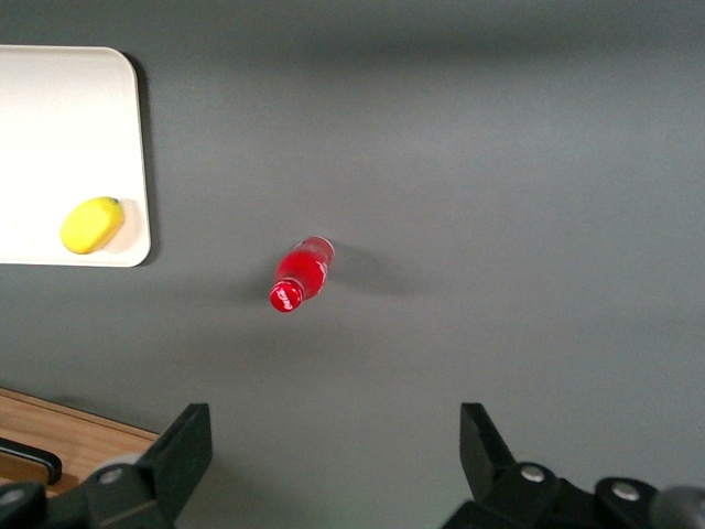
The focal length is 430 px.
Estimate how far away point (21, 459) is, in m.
0.486
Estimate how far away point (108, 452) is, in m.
0.555
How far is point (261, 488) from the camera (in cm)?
62.8
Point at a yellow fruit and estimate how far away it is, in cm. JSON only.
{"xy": [94, 220], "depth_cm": 50.2}
